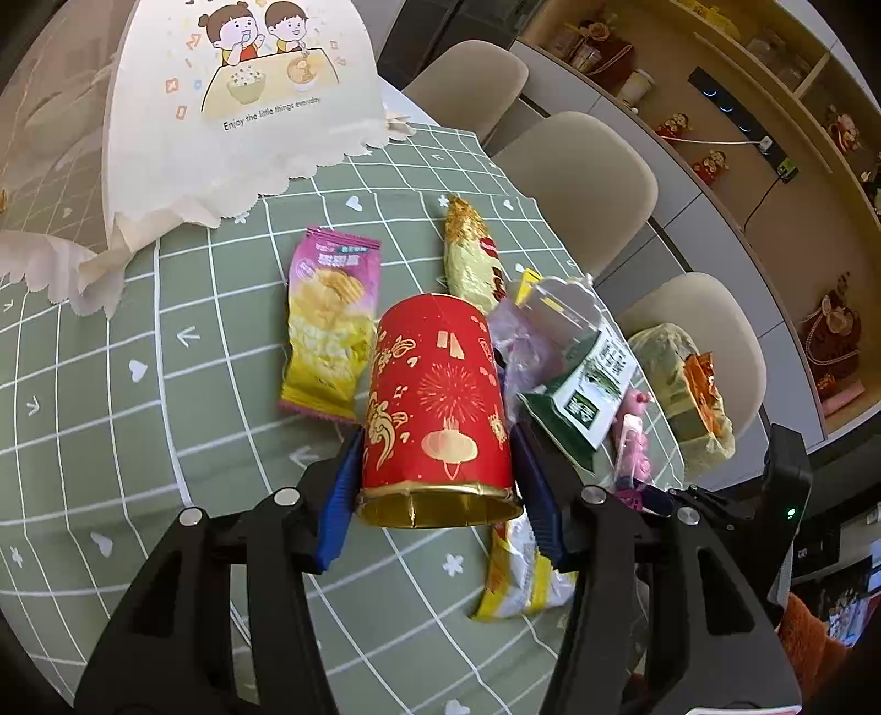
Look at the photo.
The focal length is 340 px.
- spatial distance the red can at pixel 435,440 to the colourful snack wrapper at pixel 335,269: 15.8 cm
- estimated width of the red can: 4.5 cm
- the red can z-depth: 9.2 cm
